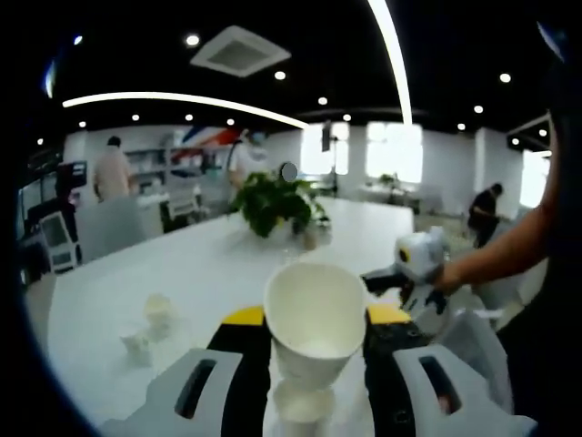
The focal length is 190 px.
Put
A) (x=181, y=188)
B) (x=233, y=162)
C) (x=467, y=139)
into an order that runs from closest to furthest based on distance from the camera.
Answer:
(x=233, y=162), (x=181, y=188), (x=467, y=139)

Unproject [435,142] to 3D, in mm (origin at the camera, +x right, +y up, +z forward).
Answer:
(3362, 2206, 4118)

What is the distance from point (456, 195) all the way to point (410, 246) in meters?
5.406

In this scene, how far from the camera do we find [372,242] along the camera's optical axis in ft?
2.891

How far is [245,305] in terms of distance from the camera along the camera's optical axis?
1.456ft

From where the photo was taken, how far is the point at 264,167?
162.0 cm

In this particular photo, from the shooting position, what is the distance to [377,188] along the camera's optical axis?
3.428 m

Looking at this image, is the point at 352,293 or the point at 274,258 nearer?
the point at 352,293

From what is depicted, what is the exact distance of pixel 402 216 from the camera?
4.611ft

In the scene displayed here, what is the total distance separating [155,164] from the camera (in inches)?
136.76

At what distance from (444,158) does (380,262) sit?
5.108m

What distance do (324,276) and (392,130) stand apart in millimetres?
5732

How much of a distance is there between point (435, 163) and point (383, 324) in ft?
18.290

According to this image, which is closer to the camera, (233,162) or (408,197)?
(233,162)

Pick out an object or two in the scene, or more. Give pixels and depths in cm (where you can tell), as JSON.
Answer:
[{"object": "potted plant", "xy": [273, 205], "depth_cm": 69.5}, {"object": "upright paper cup", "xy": [315, 309]}]

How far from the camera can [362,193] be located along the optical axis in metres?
3.306

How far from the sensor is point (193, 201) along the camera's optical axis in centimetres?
254.0

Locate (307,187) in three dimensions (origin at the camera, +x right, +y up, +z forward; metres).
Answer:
(-0.011, 0.149, 0.772)
